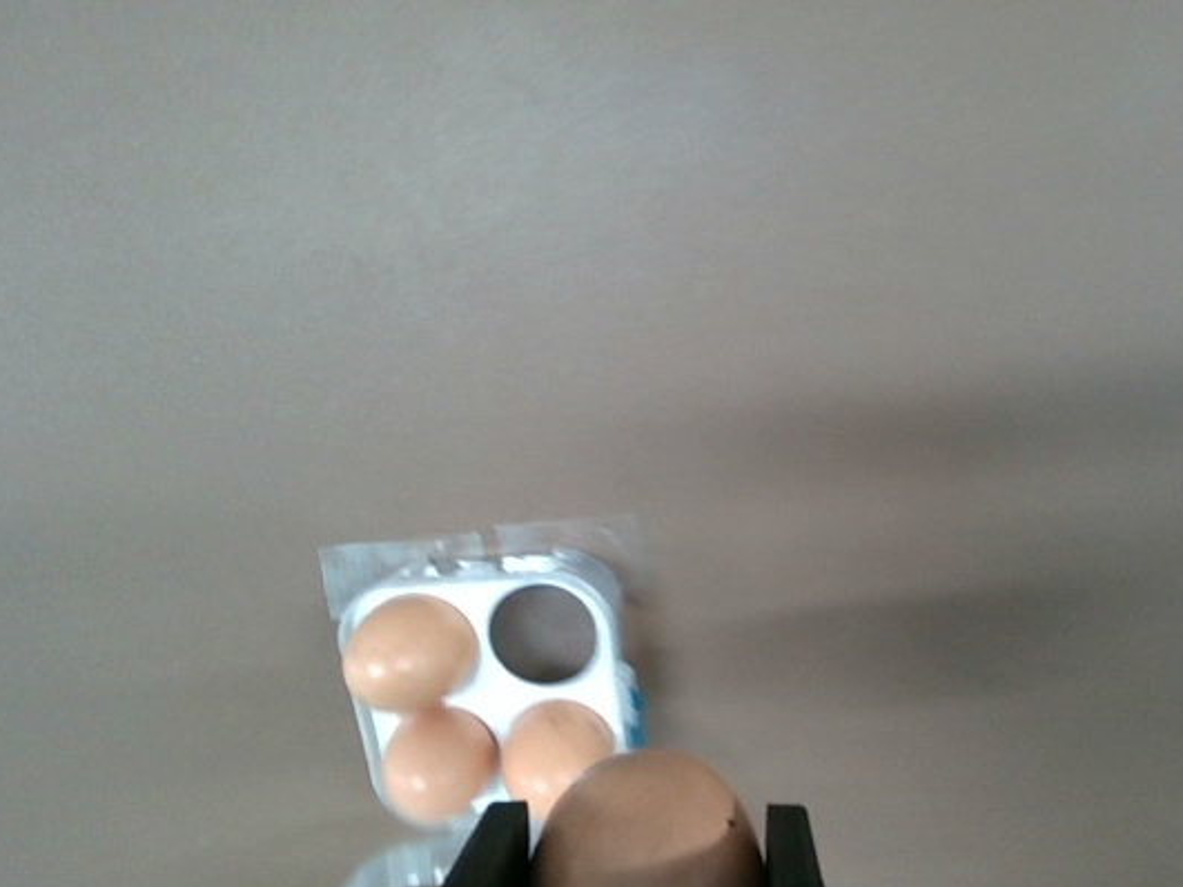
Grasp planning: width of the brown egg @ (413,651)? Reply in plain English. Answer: The brown egg @ (413,651) has a width of 1.8 inches.
